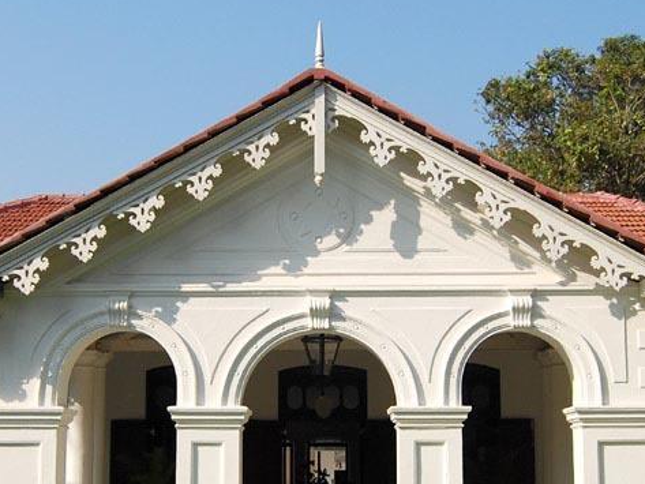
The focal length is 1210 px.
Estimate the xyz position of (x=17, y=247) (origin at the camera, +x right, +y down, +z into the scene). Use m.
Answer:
(-2.87, 0.05, 11.39)

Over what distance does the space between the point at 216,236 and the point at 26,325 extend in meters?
2.07

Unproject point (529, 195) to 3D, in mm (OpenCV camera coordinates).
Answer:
(1960, -437, 11524)

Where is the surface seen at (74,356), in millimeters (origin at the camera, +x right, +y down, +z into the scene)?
(-2474, 1142, 12048)

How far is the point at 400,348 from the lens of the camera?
12.0m

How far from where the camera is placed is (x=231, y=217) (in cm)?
1213

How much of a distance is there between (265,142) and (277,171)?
614 millimetres

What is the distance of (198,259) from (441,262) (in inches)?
95.2

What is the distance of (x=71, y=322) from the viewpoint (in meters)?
12.0

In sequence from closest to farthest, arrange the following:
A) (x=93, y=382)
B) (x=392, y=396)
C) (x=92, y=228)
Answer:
1. (x=92, y=228)
2. (x=93, y=382)
3. (x=392, y=396)

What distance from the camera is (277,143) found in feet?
38.6

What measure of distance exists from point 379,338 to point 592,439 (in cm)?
228

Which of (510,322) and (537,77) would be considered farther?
(537,77)

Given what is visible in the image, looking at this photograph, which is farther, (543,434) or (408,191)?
(543,434)

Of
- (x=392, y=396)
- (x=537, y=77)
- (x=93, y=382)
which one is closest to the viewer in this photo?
(x=93, y=382)

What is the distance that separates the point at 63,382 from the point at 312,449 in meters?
6.79

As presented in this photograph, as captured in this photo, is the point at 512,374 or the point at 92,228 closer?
the point at 92,228

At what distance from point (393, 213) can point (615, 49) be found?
28.4 m

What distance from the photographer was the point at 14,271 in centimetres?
1146

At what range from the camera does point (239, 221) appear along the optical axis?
1213cm

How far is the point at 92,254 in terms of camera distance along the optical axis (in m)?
11.5

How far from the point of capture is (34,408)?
11828 mm

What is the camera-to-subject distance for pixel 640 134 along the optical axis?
3508 centimetres
